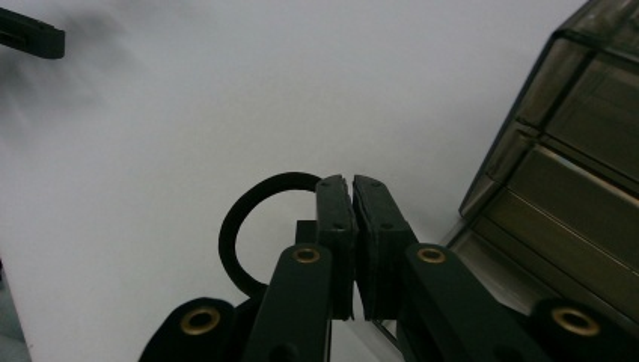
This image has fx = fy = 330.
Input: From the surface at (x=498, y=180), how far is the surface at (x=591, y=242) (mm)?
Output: Between the surface at (x=498, y=180) and the surface at (x=591, y=242), the distance is 35 mm.
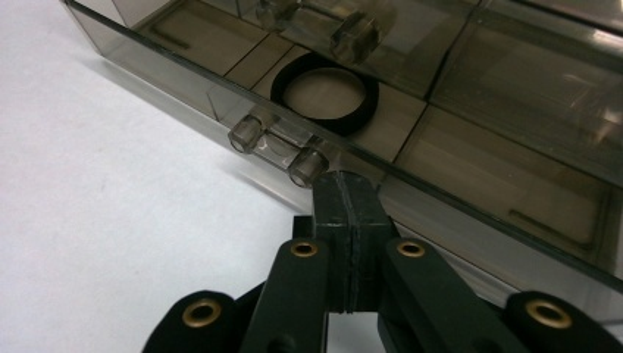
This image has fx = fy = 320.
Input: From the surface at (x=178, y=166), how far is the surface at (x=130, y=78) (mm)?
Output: Between the surface at (x=178, y=166) and the surface at (x=130, y=78), the distance is 59 mm.
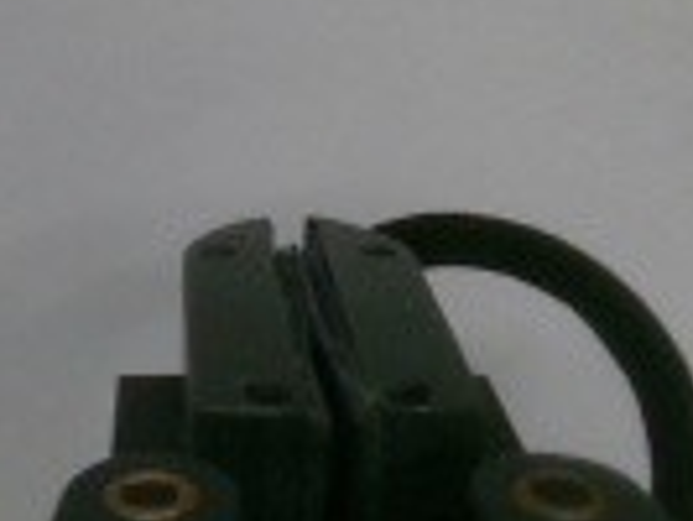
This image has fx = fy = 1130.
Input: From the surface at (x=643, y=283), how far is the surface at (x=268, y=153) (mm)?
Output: Between the surface at (x=643, y=283) and the surface at (x=268, y=153), the distance is 55 mm.
